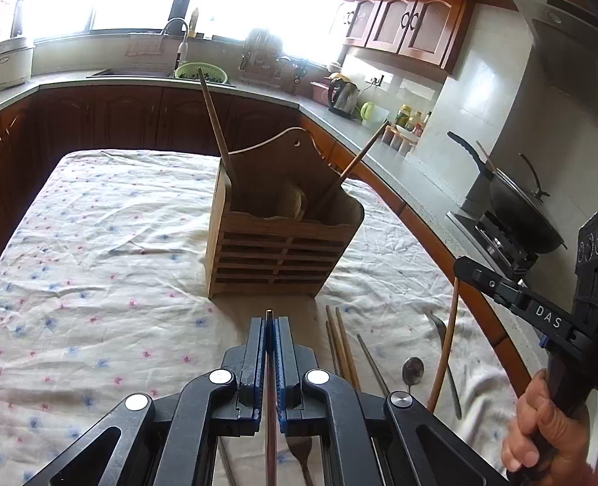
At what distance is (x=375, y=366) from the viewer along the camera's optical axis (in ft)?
0.963

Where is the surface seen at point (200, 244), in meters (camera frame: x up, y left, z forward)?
(-0.001, 0.129, 0.344)

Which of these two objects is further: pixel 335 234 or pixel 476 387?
pixel 476 387

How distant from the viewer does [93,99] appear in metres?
0.890

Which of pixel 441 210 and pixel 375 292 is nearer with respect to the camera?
pixel 375 292

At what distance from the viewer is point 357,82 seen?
5.671ft

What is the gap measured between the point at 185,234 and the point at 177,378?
0.201 m

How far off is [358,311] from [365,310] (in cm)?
1.3

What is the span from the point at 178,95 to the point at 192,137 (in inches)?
9.43

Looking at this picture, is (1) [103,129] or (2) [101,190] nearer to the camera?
(2) [101,190]

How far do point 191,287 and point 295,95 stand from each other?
66.05 inches

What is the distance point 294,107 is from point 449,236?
1.083 meters

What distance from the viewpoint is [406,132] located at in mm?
1089

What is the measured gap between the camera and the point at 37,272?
0.670 feet

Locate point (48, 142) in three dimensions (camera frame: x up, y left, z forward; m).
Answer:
(0.558, 1.276, 0.888)

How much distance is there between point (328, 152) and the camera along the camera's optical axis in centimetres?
109.0

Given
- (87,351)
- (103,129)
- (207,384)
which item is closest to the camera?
(207,384)

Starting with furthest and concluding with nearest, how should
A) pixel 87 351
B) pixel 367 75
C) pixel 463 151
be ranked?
1. pixel 367 75
2. pixel 463 151
3. pixel 87 351

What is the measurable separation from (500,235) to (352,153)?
0.587m

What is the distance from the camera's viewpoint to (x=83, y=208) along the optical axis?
1.015ft

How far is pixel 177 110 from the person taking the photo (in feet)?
3.693

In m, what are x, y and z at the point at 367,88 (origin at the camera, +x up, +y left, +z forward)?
(1.065, -0.500, 1.631)

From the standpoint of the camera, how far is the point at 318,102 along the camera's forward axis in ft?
5.354
